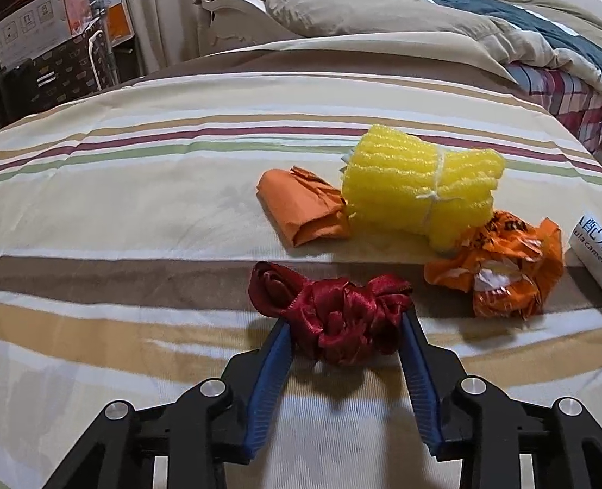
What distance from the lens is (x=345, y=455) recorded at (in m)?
0.102

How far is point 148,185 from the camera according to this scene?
0.201 metres

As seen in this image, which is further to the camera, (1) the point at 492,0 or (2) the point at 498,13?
(1) the point at 492,0

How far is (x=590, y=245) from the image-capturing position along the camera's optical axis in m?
0.131

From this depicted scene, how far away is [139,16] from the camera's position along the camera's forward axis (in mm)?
1290

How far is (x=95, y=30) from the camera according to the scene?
34.29 inches

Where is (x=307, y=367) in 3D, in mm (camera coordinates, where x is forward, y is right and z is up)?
(125, 2, -48)

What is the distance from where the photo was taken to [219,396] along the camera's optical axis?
7.5cm

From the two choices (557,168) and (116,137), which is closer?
(557,168)

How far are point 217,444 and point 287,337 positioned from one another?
0.051 m

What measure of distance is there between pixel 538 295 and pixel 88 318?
0.213 metres

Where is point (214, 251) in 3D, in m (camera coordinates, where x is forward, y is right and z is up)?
(0.164, -0.044, -0.004)

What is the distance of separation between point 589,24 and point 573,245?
1.965 metres

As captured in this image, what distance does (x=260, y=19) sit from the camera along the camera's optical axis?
0.671 metres

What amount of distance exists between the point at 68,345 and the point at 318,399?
12.2cm

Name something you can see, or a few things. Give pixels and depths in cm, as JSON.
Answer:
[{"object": "crumpled orange bag", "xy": [499, 268], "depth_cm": 11.6}, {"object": "orange folded wrapper", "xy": [303, 208], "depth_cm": 16.0}, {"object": "crumpled dark red ribbon", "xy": [336, 312], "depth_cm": 11.5}, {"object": "striped cloth", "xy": [96, 214], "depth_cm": 18.6}]

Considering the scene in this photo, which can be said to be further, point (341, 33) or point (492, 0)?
point (492, 0)

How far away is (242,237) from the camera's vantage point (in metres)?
0.170
